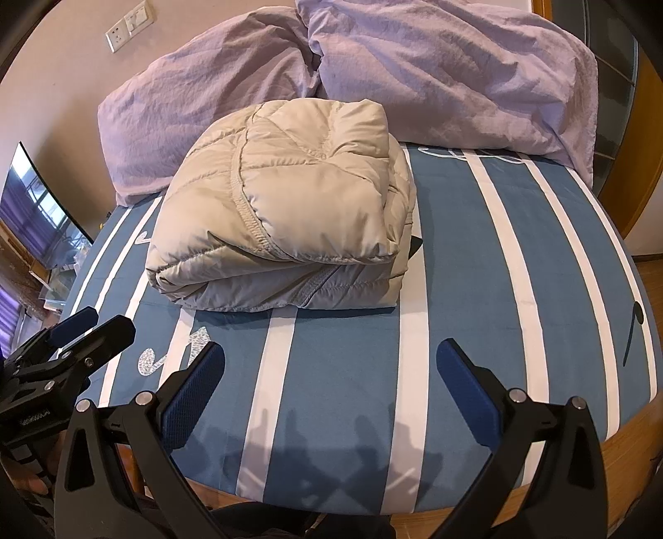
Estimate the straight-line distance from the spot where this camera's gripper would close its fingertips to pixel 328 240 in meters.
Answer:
0.077

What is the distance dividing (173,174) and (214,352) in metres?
0.551

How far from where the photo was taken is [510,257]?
0.252 metres

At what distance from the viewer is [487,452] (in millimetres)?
147

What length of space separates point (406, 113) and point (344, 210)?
30.3 centimetres

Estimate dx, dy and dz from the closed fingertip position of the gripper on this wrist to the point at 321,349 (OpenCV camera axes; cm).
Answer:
(-1.1, 4.0, 10.5)

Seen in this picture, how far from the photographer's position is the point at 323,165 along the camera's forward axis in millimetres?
203

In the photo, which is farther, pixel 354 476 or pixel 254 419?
pixel 254 419

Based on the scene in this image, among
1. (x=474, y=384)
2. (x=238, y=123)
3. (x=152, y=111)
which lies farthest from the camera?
(x=152, y=111)

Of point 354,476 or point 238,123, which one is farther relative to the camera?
point 238,123

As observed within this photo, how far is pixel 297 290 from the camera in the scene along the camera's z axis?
23.7cm

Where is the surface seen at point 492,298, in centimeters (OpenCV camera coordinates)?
(17.0, 3.1, 23.0)

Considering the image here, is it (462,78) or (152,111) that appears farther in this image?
(152,111)

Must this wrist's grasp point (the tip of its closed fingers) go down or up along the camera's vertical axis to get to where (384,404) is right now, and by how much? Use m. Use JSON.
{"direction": "down", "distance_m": 0.080}

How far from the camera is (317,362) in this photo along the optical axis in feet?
0.746

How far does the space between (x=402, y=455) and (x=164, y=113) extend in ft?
2.158

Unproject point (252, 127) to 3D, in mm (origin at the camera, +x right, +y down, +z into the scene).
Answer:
(-94, -170, 258)

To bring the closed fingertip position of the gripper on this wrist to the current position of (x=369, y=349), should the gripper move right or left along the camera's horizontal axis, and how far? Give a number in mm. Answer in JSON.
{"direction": "right", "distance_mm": 34}

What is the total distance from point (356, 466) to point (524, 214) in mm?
376

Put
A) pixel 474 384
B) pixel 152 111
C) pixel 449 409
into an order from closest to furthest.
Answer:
pixel 474 384 < pixel 449 409 < pixel 152 111

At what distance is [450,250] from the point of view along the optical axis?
27.3cm

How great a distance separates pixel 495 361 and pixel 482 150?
1.282 ft

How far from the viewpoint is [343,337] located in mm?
238

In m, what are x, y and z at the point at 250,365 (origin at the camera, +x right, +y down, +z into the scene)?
(-0.082, 0.096, 0.234)

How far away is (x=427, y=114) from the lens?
346mm

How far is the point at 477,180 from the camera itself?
0.337 metres

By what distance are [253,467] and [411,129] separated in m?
0.518
